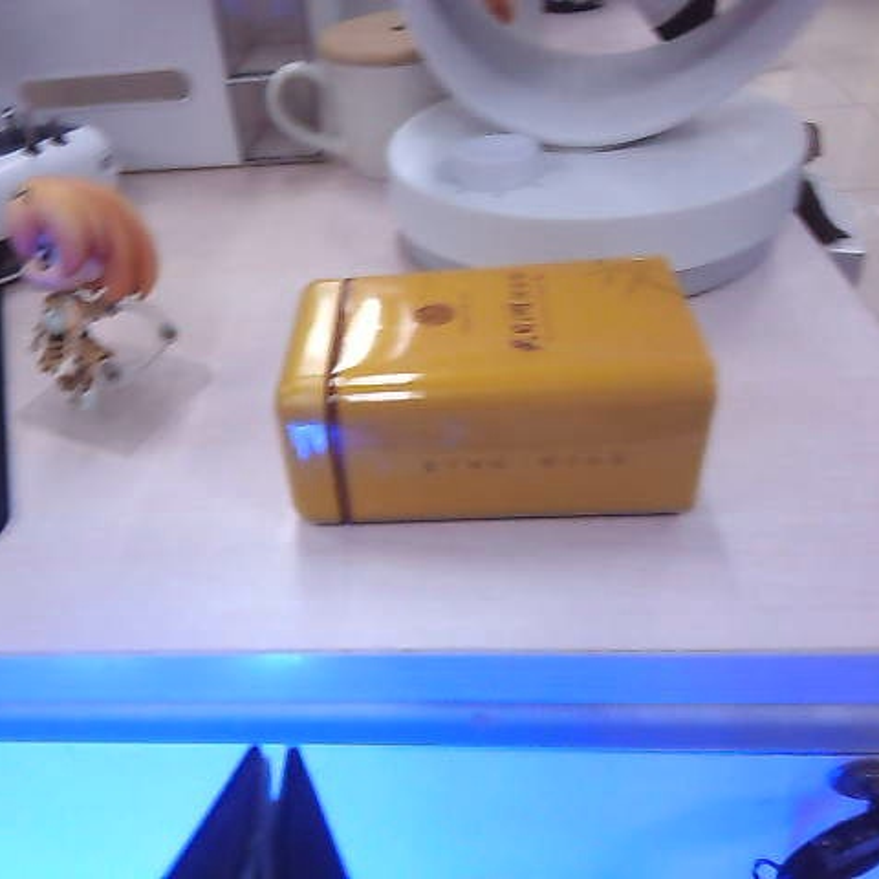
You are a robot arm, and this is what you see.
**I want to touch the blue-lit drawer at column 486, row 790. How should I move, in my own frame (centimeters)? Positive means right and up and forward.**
(+5.6, -18.8, +13.2)

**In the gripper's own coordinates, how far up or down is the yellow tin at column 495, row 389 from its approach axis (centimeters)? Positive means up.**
-3.8

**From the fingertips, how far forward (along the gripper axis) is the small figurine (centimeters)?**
24.1

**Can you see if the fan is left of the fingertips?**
no

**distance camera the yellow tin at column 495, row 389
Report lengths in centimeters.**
25.2

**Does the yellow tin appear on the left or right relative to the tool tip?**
right

